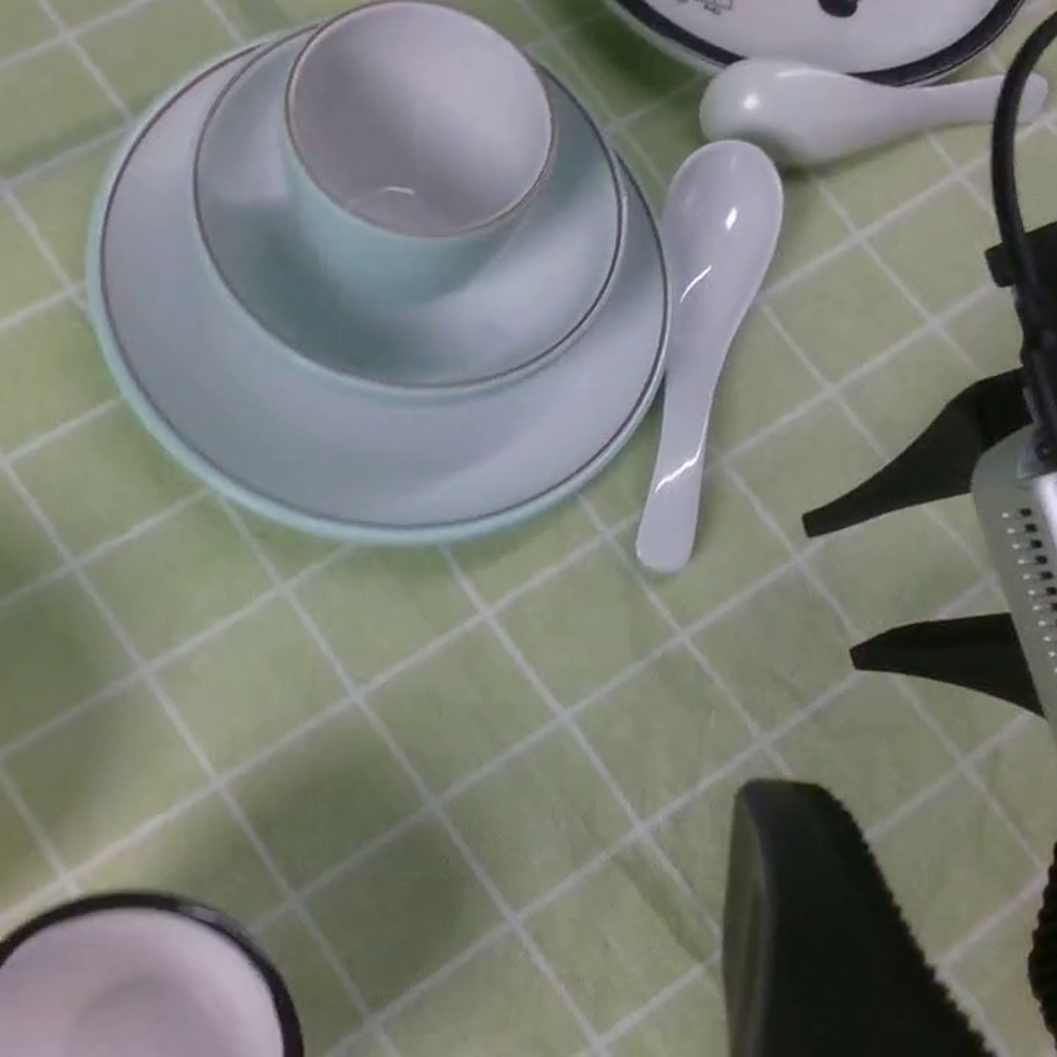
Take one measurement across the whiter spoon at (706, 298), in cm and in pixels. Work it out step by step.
Physical size ≈ 14.0 cm
Opposite edges: (656, 569), (736, 141)
Apparent size = √((736 − 656)² + (569 − 141)²) = 435 px
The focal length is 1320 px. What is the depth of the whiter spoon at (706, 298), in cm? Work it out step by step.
Distance from the camera = focal length × physical size ÷ apparent size = 1320 × 14.0 ÷ 435 = 42.5 cm
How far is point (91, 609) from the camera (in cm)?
38.6
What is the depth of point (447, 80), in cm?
36.1
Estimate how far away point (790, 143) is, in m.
0.45
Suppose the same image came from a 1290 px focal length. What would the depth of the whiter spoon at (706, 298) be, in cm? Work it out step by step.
Distance from the camera = focal length × physical size ÷ apparent size = 1290 × 14.0 ÷ 435 = 41.5 cm
